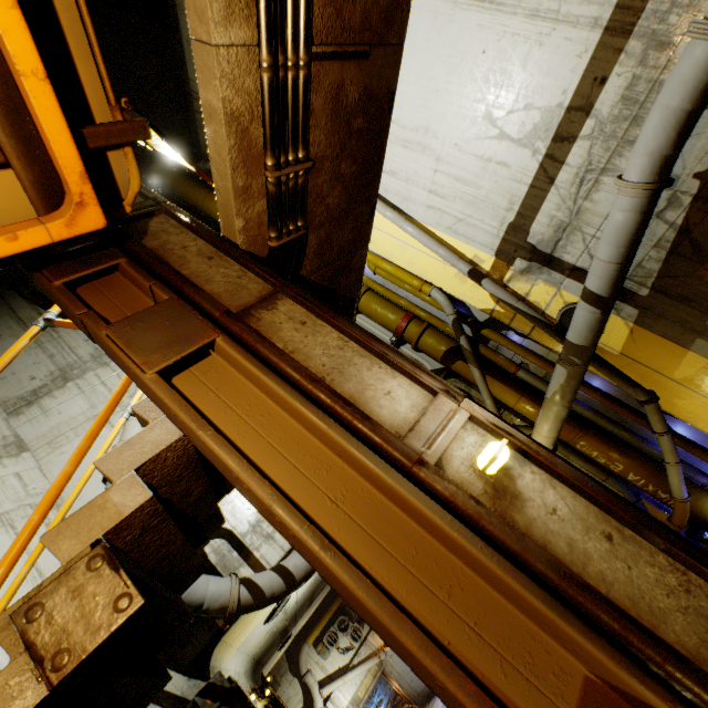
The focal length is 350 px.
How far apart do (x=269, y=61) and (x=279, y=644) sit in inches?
732

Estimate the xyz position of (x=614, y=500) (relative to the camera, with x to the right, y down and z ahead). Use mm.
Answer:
(1266, 712, 1721)

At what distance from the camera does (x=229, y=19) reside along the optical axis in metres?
2.01

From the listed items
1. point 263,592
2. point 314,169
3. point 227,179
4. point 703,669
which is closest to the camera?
point 703,669

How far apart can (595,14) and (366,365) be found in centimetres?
637

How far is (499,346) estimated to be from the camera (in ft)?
30.0

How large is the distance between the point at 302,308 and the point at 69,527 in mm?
1914

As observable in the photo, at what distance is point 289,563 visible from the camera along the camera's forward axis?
5910 mm

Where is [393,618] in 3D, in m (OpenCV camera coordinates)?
(0.14, 0.96, 1.28)

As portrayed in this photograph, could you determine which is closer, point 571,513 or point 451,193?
point 571,513

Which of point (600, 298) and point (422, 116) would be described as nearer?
point (600, 298)

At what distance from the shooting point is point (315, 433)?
1.86m

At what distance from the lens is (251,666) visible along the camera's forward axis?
420 inches

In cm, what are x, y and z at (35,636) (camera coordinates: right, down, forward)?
(-154, 137, 172)

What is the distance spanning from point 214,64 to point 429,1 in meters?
6.14

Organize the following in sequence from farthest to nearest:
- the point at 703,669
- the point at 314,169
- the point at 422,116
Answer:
the point at 422,116 → the point at 314,169 → the point at 703,669

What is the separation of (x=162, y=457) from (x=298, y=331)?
1.34 meters

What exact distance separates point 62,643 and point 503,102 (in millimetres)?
8206

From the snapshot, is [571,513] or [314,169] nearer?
[571,513]

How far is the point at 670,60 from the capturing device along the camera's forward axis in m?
4.68

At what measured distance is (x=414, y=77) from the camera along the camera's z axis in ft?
22.2

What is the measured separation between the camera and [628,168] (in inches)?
183

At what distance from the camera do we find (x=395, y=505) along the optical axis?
1.70m
